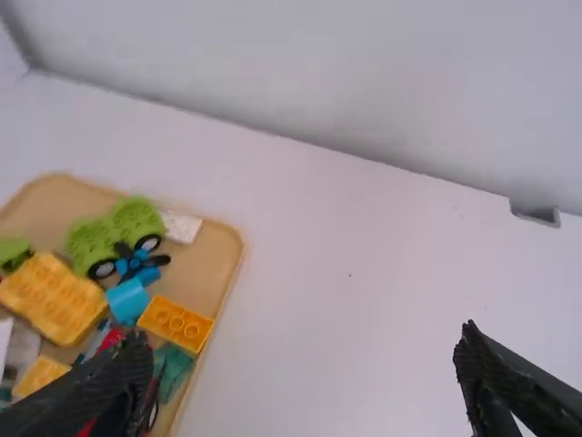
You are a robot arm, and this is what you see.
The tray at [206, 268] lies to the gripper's left.
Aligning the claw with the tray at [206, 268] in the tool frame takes 10 cm left and 14 cm down.
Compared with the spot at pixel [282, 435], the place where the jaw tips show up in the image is higher.
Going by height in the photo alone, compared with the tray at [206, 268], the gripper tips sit lower.
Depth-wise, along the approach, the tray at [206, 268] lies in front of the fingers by 25 cm.
